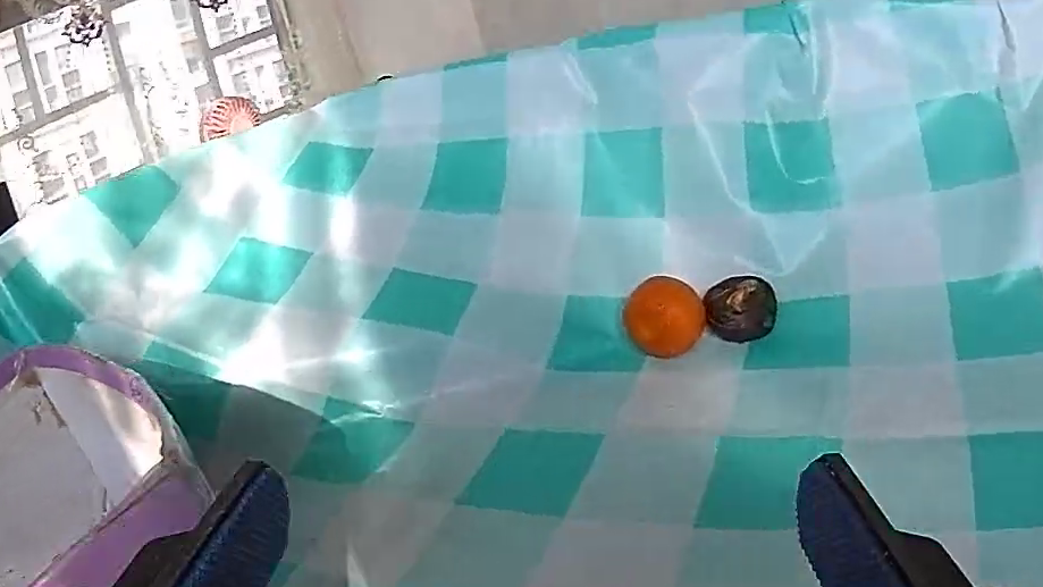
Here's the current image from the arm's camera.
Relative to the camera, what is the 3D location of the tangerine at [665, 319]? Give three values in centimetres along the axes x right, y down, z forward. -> 6.2, 2.1, 36.5
